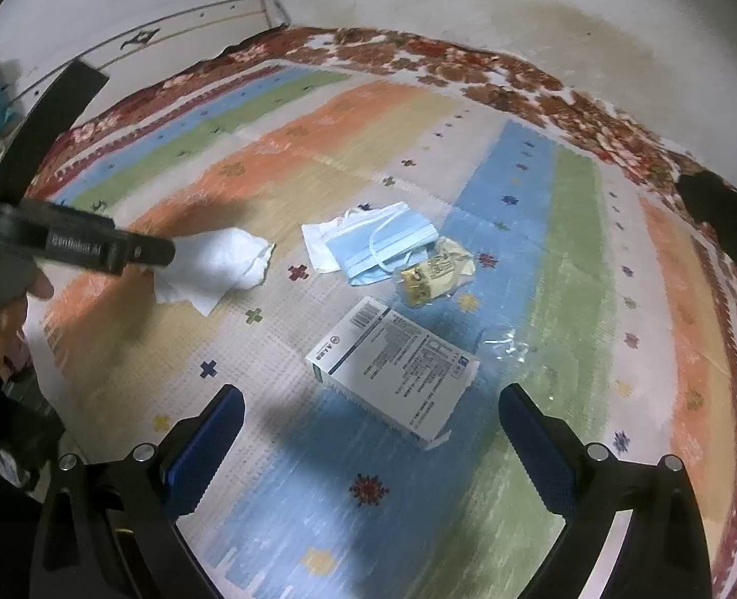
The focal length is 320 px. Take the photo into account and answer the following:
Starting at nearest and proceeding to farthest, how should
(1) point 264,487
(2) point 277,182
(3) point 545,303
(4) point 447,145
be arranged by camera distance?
1. (1) point 264,487
2. (3) point 545,303
3. (2) point 277,182
4. (4) point 447,145

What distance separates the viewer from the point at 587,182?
0.438m

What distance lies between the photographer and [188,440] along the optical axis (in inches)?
2.85

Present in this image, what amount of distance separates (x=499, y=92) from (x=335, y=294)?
74.0 cm

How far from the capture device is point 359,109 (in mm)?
504

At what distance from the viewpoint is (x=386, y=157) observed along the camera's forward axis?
40.3 cm

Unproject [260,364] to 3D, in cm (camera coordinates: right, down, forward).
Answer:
(-7.9, 4.8, 22.0)

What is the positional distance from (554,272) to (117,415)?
0.433 m

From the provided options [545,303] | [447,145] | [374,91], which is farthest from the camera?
[374,91]

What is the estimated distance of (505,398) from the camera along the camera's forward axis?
0.105 metres

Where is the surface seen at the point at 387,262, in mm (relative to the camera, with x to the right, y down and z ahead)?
(16, -31, 264)

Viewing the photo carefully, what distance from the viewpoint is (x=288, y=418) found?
0.648 ft

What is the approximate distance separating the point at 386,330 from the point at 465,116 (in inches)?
20.30

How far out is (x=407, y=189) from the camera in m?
0.359

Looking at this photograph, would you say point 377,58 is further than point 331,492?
Yes

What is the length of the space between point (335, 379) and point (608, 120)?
99.8cm

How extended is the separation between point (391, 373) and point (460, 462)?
0.261 ft

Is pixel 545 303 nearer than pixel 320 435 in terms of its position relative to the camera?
No

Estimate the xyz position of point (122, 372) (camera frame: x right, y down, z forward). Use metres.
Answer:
(-0.205, 0.060, 0.199)

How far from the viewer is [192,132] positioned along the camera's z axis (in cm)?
45.3

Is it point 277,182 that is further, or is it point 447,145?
point 447,145

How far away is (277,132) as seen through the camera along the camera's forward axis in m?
0.441

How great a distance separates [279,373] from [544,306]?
0.799ft
